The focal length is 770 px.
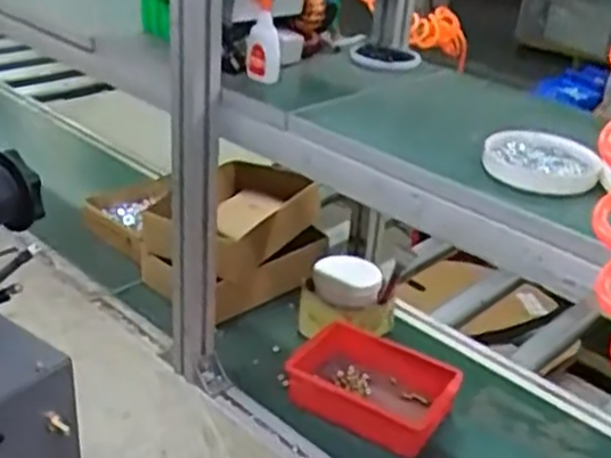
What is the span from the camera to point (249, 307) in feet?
3.877

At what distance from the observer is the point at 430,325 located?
1.181 metres

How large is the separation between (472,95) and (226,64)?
1.238ft

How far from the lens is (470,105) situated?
43.85 inches

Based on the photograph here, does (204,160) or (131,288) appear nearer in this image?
(204,160)

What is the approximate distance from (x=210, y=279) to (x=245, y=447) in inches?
8.64

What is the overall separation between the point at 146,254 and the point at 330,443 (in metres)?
0.457

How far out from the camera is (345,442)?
0.959m

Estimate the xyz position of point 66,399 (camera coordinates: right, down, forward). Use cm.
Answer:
(-22.3, 15.9, 72.6)

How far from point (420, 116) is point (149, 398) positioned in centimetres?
53.7

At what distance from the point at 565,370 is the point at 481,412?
22.11 inches

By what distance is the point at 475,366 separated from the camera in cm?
118.2

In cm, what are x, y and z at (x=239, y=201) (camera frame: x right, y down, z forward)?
(-11.3, -4.8, 133.7)

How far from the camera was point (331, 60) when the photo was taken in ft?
3.482

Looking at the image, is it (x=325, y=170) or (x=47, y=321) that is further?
(x=47, y=321)

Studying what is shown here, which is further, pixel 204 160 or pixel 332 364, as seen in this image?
pixel 332 364

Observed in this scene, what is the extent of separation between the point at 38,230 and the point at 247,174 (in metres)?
0.371

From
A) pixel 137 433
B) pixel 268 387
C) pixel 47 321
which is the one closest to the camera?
pixel 137 433

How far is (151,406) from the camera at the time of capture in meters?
0.974

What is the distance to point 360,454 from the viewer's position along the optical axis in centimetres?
94.5

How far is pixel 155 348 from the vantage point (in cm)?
109.1

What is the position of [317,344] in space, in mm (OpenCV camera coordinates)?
(16, 154, 1029)

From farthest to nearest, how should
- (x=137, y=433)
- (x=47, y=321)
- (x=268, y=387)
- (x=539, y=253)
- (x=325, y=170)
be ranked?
1. (x=47, y=321)
2. (x=268, y=387)
3. (x=137, y=433)
4. (x=325, y=170)
5. (x=539, y=253)
